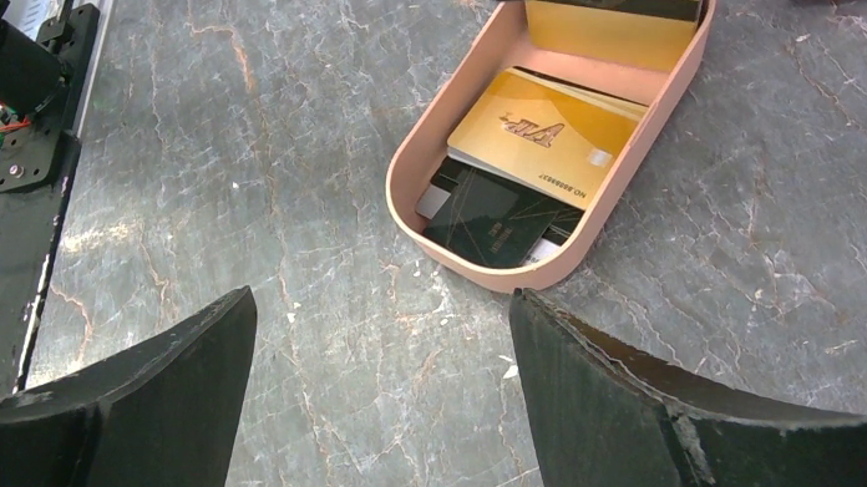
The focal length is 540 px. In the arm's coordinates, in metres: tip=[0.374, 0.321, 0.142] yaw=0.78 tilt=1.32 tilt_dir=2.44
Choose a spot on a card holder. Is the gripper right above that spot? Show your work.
Card holder: pixel (501, 49)
Spot straight below the gripper: (469, 376)
Error right in the picture ≈ 0.033 m
Error up in the picture ≈ 0.174 m
Picture right, in the arm's axes = (cos(yaw), sin(yaw)) = (cos(0.78), sin(0.78)) = (0.711, 0.703)
Picture up, in the arm's axes = (-sin(yaw), cos(yaw)) = (-0.703, 0.711)
Move = error right * picture right + error up * picture up = 0.033 * (0.711, 0.703) + 0.174 * (-0.703, 0.711) = (-0.099, 0.147) m
Goal = tip + move = (0.374, 0.321) + (-0.099, 0.147) = (0.275, 0.468) m
Length of the move = sqrt((-0.099)^2 + 0.147^2) = 0.177 m
Lined up (within 0.02 m)? 0.177 >= 0.02, so no
